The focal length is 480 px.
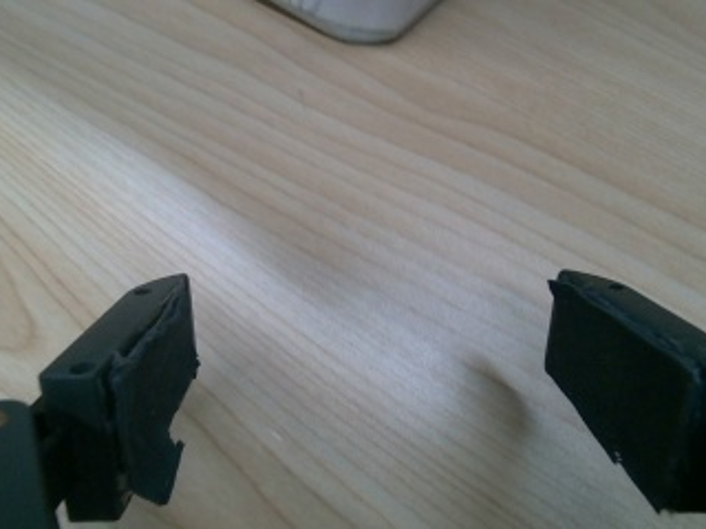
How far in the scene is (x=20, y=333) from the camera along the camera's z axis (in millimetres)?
105

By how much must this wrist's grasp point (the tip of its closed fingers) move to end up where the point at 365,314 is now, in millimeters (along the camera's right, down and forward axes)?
(-1, 6, 5)

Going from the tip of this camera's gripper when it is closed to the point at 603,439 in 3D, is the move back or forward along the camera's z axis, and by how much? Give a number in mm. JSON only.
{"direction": "back", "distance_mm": 34}

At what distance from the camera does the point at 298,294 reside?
118 mm

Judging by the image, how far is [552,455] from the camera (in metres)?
0.106

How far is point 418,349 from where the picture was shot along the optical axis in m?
0.115

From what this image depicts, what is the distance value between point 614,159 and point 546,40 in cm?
5.7

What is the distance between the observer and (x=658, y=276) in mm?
132

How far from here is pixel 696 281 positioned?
5.22 inches

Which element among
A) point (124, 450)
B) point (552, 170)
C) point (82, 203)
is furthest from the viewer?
point (552, 170)

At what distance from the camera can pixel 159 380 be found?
72mm

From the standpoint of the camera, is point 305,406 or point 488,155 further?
point 488,155

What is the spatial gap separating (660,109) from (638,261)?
0.214 ft

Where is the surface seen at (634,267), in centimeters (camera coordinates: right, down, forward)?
(7.6, 0.1, 13.3)

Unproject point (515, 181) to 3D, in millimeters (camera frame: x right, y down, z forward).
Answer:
(47, -24, 143)

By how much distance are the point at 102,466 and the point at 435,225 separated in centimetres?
9.8

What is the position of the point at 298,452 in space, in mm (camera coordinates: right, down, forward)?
(-11, 40, 101)

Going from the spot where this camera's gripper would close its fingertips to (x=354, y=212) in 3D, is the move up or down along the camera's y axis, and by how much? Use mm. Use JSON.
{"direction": "up", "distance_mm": 21}

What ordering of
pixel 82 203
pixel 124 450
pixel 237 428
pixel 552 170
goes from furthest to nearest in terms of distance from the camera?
pixel 552 170 > pixel 82 203 > pixel 237 428 > pixel 124 450

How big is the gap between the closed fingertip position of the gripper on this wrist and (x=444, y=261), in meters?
0.026

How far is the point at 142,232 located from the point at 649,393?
11.3cm

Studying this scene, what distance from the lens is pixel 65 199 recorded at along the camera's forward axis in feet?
0.405

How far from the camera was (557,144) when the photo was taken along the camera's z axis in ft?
0.498

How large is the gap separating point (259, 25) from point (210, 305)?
10.7 cm

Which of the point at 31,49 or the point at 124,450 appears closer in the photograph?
the point at 124,450

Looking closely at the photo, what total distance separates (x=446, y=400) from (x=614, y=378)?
42mm

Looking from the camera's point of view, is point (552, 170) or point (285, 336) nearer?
point (285, 336)
